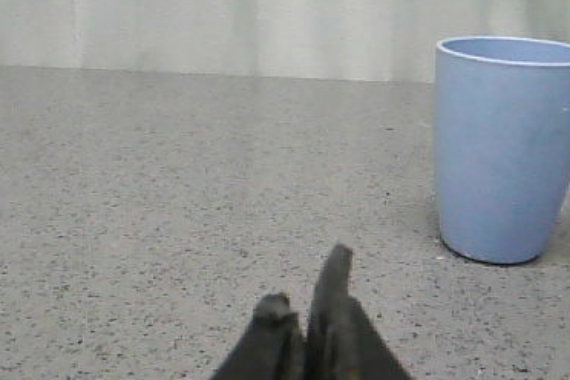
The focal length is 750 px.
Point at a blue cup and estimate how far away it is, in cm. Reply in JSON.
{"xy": [511, 147], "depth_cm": 35.4}
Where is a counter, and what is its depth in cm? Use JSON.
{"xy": [55, 275], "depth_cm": 35.4}
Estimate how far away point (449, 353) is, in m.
0.306
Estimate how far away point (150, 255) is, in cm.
38.0
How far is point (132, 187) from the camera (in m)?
0.468
